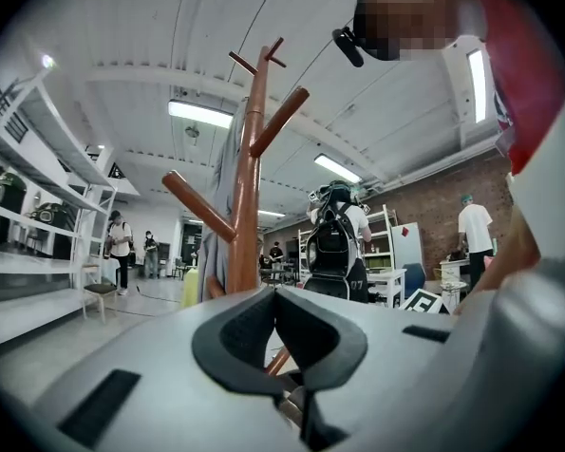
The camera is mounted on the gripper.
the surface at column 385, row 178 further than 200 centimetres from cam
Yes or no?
Yes.

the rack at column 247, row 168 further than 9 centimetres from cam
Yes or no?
Yes.

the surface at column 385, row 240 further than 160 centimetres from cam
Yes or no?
Yes.

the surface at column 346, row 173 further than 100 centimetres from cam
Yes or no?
Yes.

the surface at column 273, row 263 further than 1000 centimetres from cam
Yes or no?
No.

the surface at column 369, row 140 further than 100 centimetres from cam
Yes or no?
Yes.

